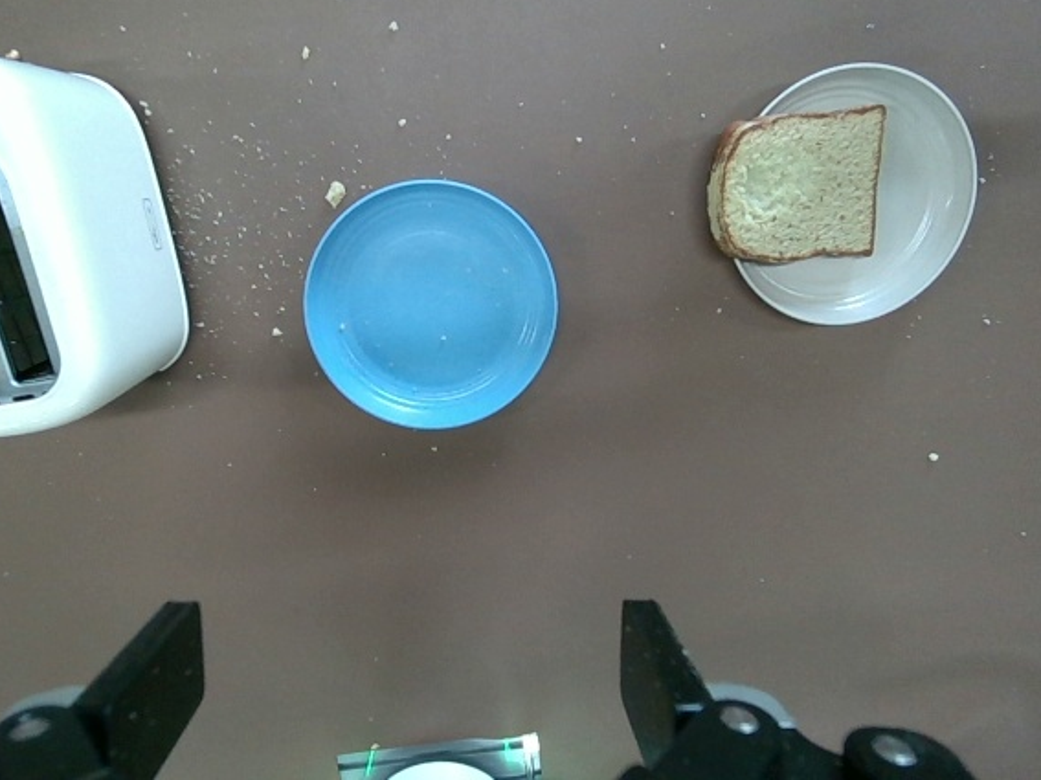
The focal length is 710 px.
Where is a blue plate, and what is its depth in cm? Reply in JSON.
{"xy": [430, 307], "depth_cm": 57.7}
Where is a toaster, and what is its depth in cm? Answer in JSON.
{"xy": [26, 160], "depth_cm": 39.3}
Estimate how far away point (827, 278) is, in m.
0.57
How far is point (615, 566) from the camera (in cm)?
64.5
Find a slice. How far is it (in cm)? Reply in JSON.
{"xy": [794, 175], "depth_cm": 52.5}
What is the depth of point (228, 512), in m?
0.62
